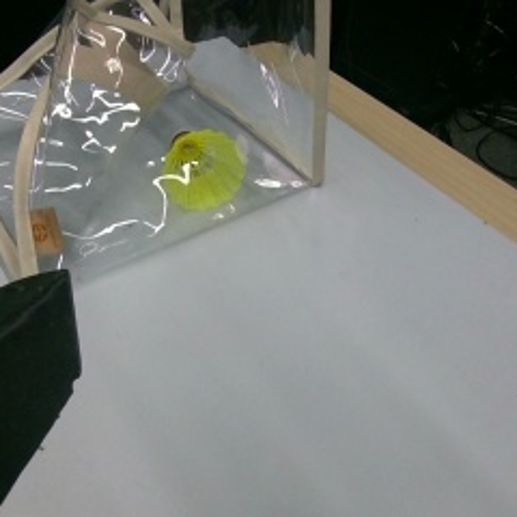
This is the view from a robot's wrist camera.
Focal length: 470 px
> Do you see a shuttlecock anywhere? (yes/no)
yes
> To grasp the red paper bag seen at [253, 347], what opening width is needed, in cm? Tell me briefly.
I can't find the red paper bag in this picture.
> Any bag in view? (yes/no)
yes
